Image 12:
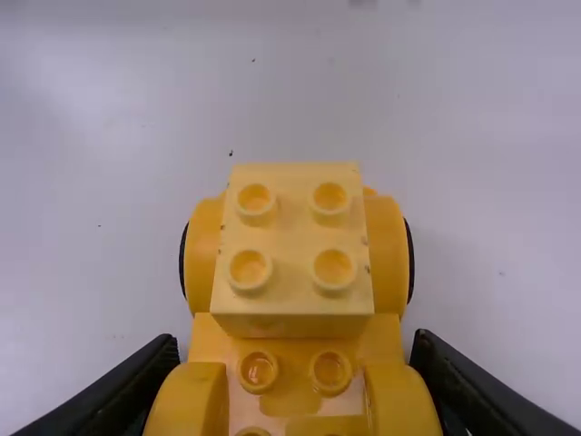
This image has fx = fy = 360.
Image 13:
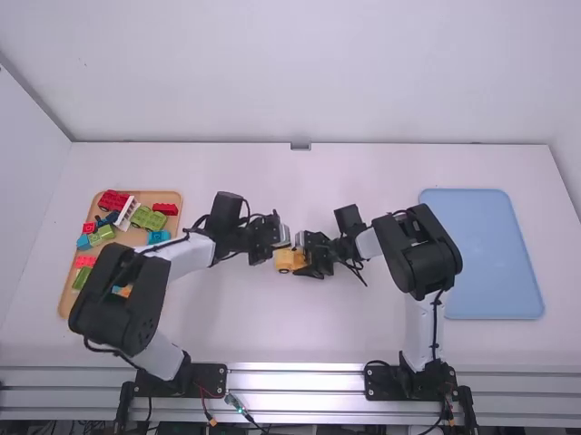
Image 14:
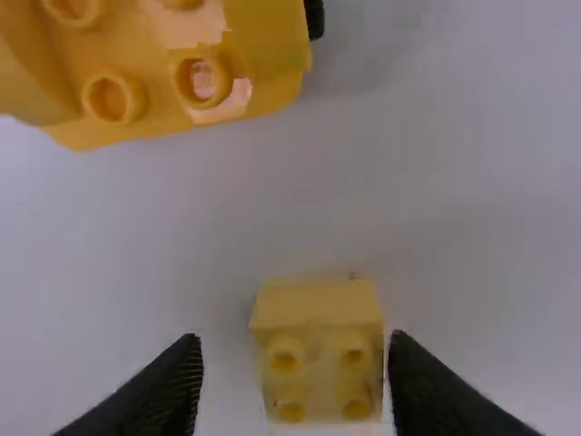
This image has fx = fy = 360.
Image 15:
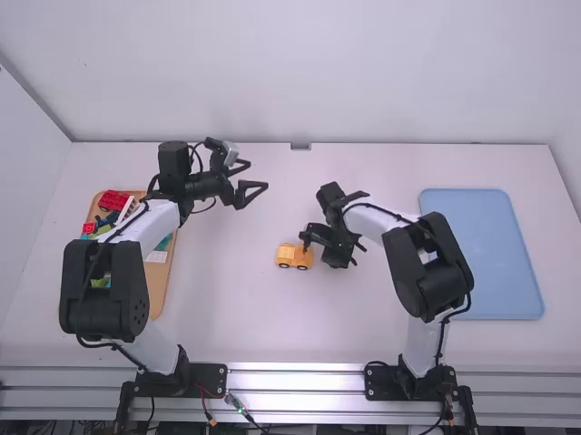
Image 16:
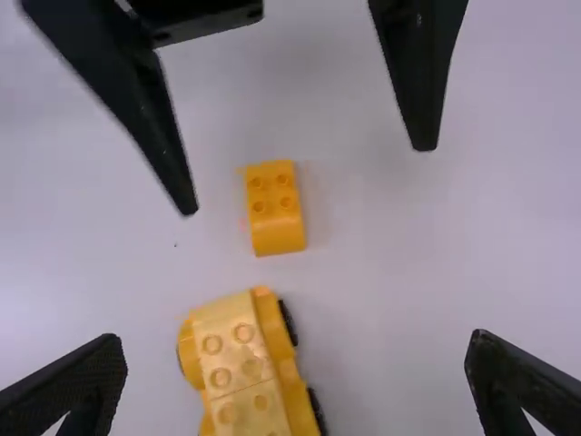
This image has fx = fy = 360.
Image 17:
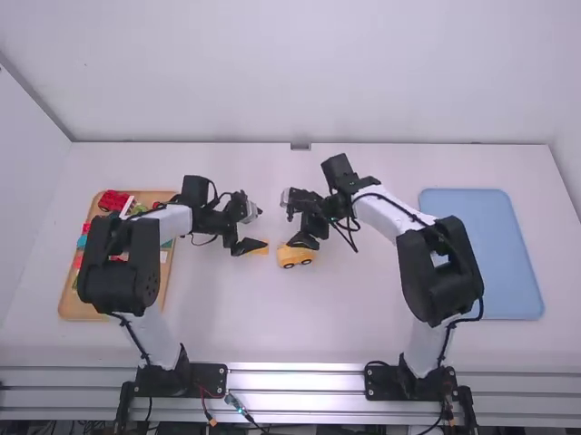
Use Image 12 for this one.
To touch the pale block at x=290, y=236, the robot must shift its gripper 1 millimeter to the left, 37 millimeters up and 4 millimeters back.
